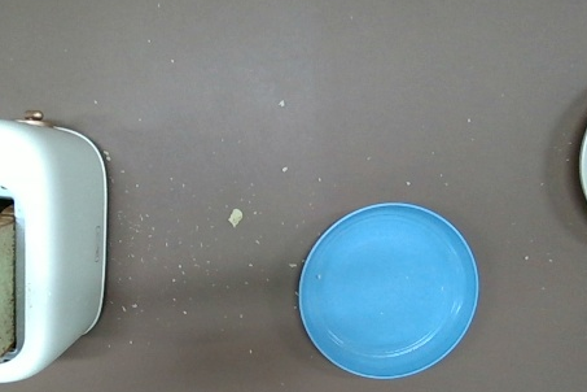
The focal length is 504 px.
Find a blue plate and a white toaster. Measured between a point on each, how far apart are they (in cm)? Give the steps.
Blue plate: at (389, 290), depth ≈ 56.9 cm
White toaster: at (64, 217), depth ≈ 42.1 cm
Offset in the image plane ≈ 32.4 cm
Depth offset = 56.9 - 42.1 = 14.8 cm
Distance = √(offset in the image plane² + depth offset²) = √(32.4² + 14.8²) = 35.6 cm
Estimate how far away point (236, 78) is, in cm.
53.2
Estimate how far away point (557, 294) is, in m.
0.572
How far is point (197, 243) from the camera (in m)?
0.564
